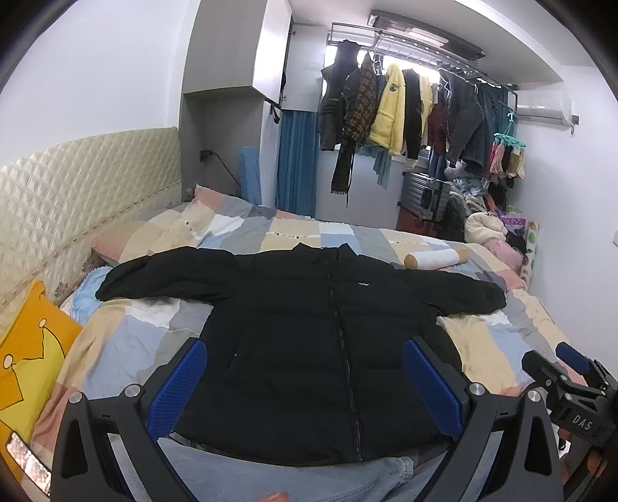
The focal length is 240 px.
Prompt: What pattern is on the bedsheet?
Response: Multicoloured patchwork-like blocks

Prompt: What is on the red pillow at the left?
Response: The pillow at the left is yellow and orange, not red, and it has a crown shape on it.

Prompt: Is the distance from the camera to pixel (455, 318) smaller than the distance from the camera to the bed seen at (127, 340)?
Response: No.

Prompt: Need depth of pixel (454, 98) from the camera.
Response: 1203 millimeters.

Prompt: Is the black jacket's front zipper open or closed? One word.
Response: Closed

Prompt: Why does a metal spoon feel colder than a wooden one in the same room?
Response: Metal conducts heat away from your hand faster than wood does.

